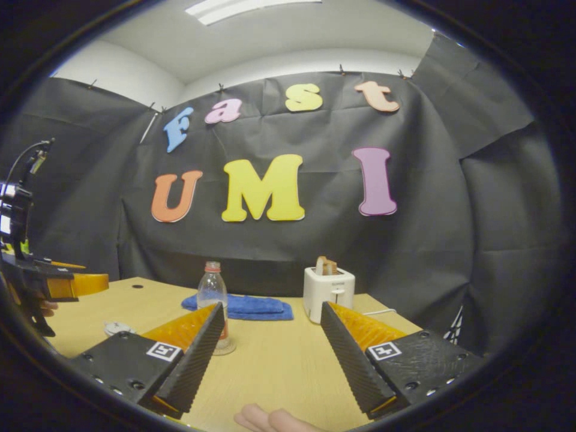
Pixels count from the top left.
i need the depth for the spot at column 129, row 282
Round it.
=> Roughly 66 centimeters from the viewpoint.
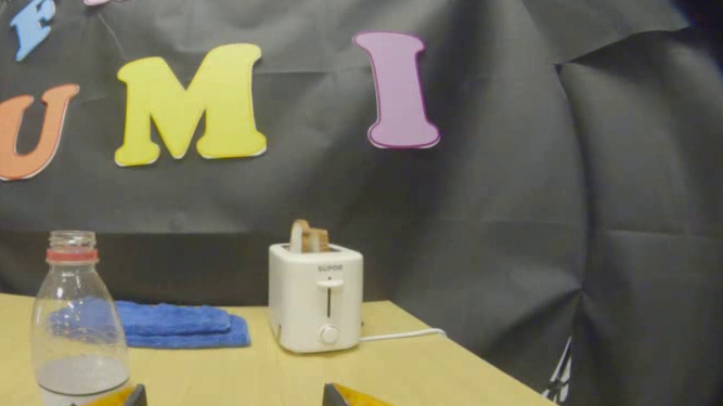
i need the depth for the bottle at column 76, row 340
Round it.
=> Roughly 12 centimeters from the viewpoint.
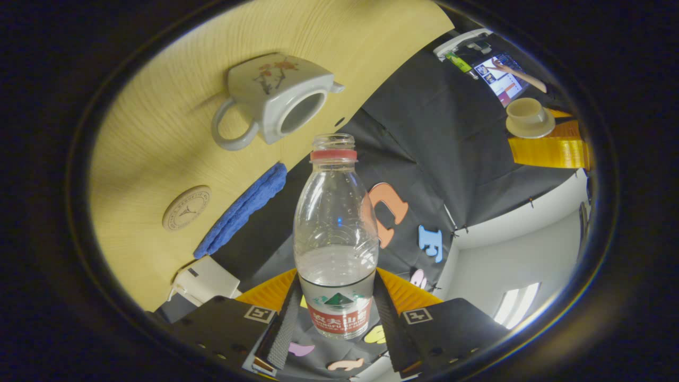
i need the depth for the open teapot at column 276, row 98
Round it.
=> Roughly 8 centimeters from the viewpoint.
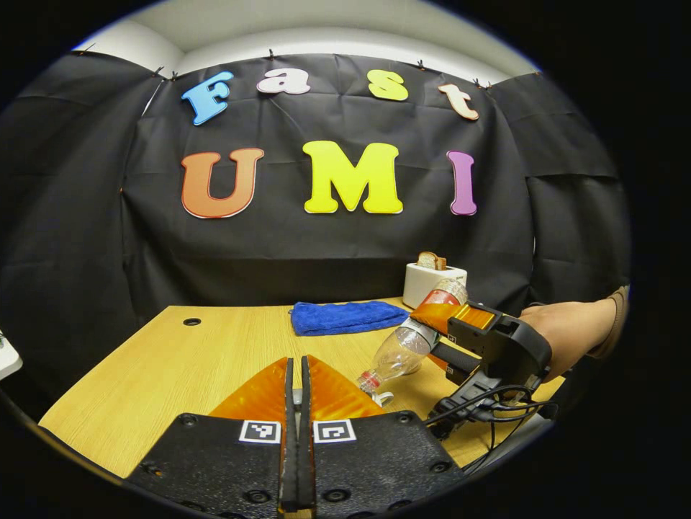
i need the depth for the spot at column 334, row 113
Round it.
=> Roughly 68 centimeters from the viewpoint.
